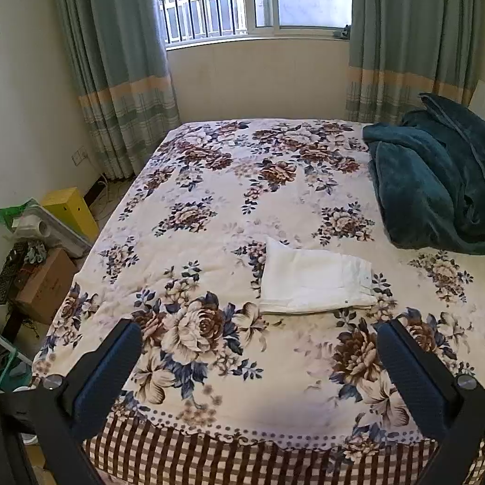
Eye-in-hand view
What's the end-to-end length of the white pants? 0.315 m
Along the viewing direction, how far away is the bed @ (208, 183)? 1.188 m
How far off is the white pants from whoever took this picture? 0.779 m
